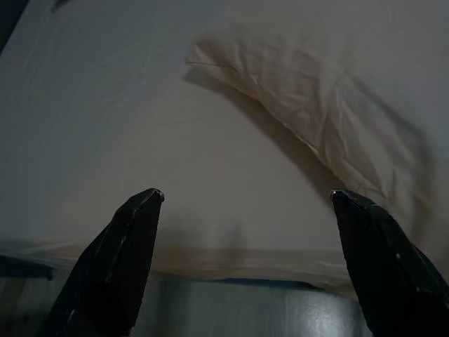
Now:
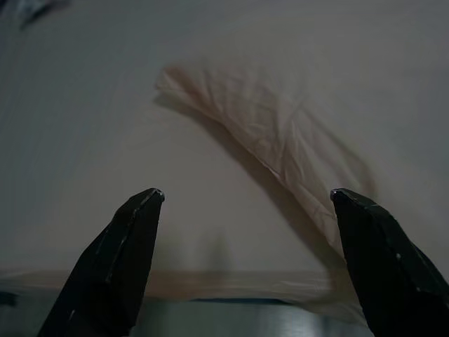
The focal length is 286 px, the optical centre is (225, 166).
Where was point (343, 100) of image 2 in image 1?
[395, 64]
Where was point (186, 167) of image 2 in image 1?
[217, 144]
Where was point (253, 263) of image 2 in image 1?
[287, 243]
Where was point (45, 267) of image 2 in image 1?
[80, 241]
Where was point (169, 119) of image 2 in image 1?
[199, 96]
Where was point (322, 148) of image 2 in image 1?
[370, 118]
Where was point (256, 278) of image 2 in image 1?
[289, 258]
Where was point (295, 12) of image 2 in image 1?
out of view
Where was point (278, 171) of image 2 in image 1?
[318, 146]
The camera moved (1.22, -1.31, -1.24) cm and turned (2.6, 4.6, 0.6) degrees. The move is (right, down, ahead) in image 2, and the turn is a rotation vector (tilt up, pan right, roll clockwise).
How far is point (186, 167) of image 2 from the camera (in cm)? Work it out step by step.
Same point in image 1: (217, 144)
Lens distortion: small
Corrected for the turn = (217, 144) rotated by (-2.6, -4.6, -0.6) degrees = (194, 157)
Shift in y = 157 − 167 = -10 px
Pixels from centre = 157 − 166 = -9 px
Depth = (focal length × move down − pixels from centre × move ahead) / shift = (286 × (-1.31) − (-9) × (-1.24)) / (-10) = (-374.66 − 11.16) / (-10) = -385.82 / (-10) = 38.6 cm
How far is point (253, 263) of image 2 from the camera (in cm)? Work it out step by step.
Same point in image 1: (287, 243)
Lens distortion: small
Corrected for the turn = (287, 243) rotated by (-2.6, -4.6, -0.6) degrees = (265, 255)
Shift in x = 265 − 253 = 12 px
Pixels from centre = 265 − 225 = 40 px
Depth = (focal length × move right − pixels from centre × move ahead) / shift = (286 × 1.22 − 40 × (-1.24)) / 12 = (348.92 − (-49.6)) / 12 = 398.52 / 12 = 33.2 cm
